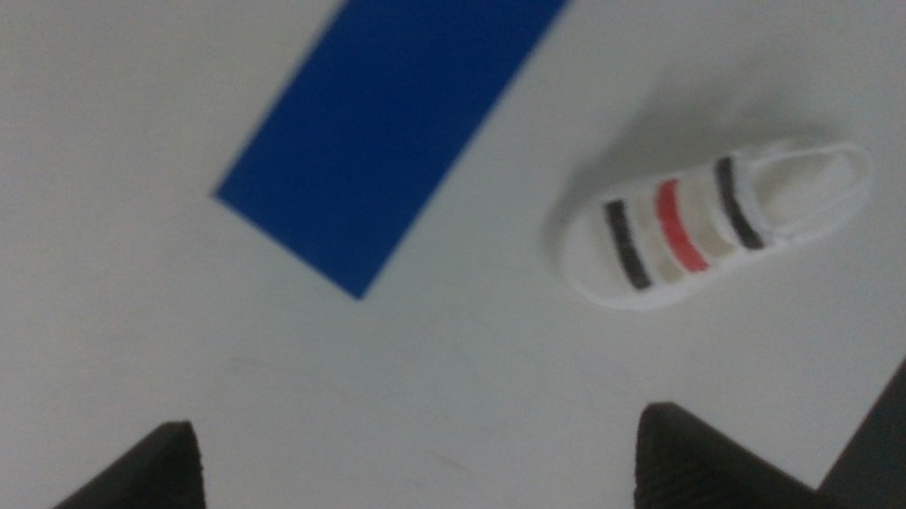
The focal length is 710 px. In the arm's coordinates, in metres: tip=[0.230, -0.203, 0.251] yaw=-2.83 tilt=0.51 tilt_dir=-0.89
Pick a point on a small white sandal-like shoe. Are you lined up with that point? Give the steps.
Small white sandal-like shoe: at (670, 229)
Where the gripper would land: (509, 398)
Error right in the picture ≈ 0.072 m
Error up in the picture ≈ 0.071 m
Picture right, in the arm's axes = (cos(yaw), sin(yaw)) = (cos(-2.83), sin(-2.83)) = (-0.952, -0.307)
Picture up, in the arm's axes = (-sin(yaw), cos(yaw)) = (0.307, -0.952)
Move = error right × picture right + error up × picture up = 0.072 × (-0.952, -0.307) + 0.071 × (0.307, -0.952) = (-0.047, -0.090) m
New position = tip + move = (0.230, -0.203) + (-0.047, -0.090) = (0.183, -0.293) m
Length of the move = √((-0.047)² + (-0.090)²) = 0.102 m
Lined up (within 0.02 m)? 0.102 ≥ 0.02, so no
